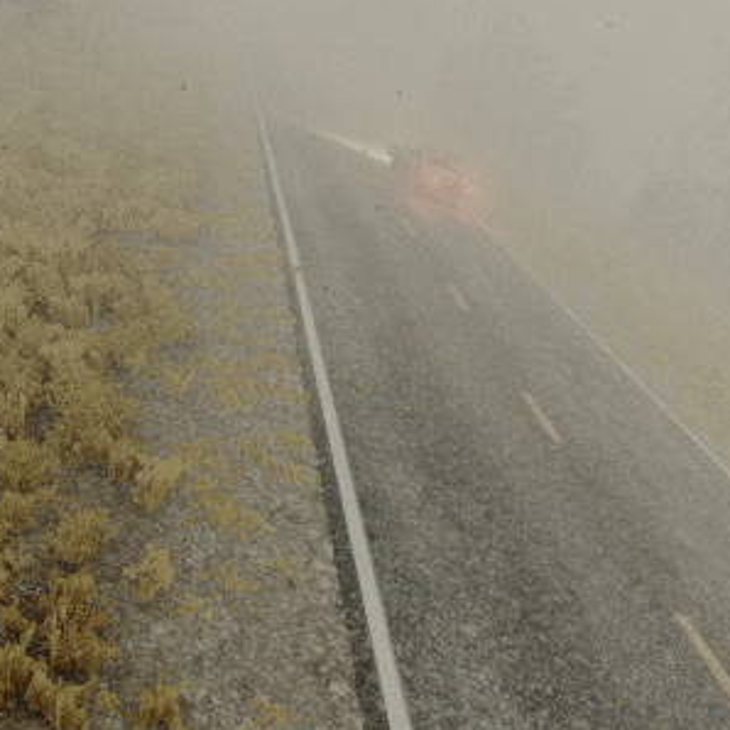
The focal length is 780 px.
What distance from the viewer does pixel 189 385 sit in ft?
32.2

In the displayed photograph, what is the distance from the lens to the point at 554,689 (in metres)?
6.99

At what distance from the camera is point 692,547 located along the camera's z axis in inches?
411

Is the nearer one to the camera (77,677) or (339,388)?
(77,677)

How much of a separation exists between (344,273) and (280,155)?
33.7 feet

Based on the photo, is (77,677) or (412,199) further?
(412,199)

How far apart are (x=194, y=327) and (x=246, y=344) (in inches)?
33.2

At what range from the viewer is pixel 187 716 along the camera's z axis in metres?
5.49

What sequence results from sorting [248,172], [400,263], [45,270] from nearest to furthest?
1. [45,270]
2. [400,263]
3. [248,172]

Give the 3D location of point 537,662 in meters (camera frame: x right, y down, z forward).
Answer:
(1.51, 2.69, 7.23)

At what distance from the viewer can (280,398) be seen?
407 inches

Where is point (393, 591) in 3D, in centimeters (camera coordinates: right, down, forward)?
(23, 215, 743)

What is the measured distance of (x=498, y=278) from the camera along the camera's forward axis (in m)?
19.9

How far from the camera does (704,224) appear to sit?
106 ft

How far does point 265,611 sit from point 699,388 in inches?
541

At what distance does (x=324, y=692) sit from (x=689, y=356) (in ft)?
56.0

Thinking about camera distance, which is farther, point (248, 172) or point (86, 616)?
point (248, 172)

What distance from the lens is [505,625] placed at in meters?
7.54

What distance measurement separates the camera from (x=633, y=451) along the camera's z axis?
12.7 meters

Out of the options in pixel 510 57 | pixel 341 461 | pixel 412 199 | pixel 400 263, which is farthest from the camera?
pixel 510 57

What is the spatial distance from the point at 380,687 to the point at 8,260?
303 inches
